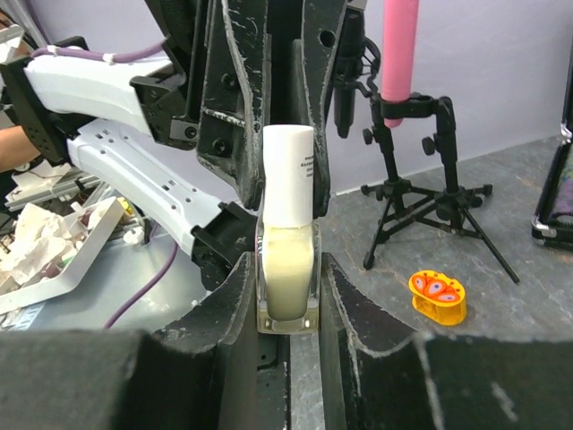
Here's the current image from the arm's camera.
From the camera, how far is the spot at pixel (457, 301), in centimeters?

39.5

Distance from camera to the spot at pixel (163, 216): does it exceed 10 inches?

yes

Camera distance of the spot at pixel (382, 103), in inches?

16.9

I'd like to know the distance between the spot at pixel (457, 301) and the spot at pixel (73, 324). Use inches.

22.9

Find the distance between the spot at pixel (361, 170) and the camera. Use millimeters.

757

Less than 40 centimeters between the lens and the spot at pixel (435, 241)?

no

